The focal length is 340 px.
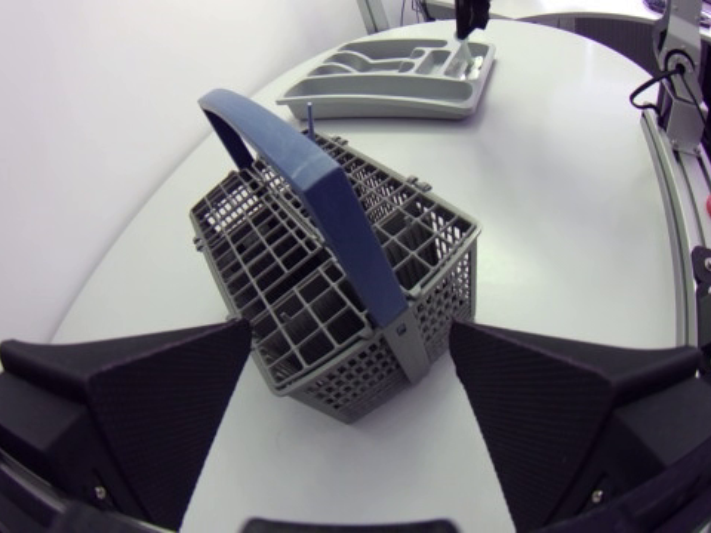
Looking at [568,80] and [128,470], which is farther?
[568,80]

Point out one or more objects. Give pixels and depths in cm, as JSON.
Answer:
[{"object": "blue handle", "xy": [319, 208], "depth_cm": 11.4}]

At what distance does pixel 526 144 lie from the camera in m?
0.379

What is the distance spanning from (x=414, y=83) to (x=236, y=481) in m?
0.592

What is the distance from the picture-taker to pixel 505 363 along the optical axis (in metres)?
0.067

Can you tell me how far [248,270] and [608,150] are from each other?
0.445 m

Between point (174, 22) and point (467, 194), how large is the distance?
74.3 centimetres

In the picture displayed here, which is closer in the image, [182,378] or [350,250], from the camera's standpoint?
[182,378]

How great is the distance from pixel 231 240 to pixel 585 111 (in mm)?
512

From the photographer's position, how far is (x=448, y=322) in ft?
0.765

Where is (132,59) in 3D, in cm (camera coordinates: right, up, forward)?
(-47.3, 42.7, 49.2)

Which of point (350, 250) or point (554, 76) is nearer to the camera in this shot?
point (350, 250)

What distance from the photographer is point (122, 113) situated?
52.0 centimetres

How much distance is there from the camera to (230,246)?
0.245 metres

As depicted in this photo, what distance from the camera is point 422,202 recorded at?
0.214 metres

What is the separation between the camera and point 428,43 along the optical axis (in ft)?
1.897

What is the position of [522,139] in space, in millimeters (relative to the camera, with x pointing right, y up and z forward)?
(224, 165, 385)

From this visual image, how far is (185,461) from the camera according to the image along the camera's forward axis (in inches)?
2.51
